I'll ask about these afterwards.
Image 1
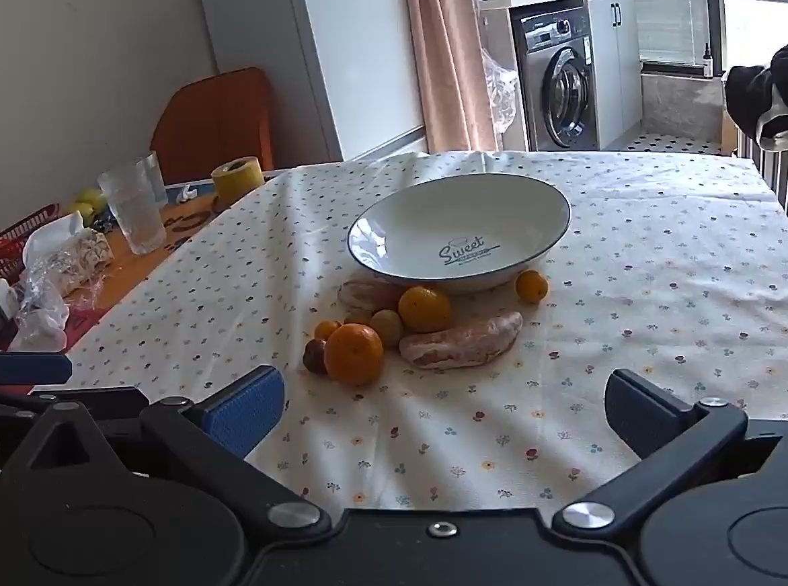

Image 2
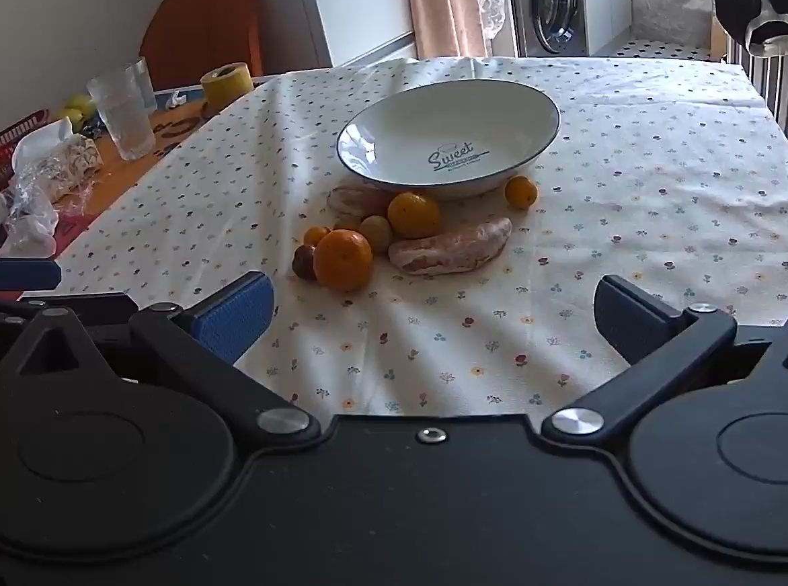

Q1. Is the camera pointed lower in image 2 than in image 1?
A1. yes

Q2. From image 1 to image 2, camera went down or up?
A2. down

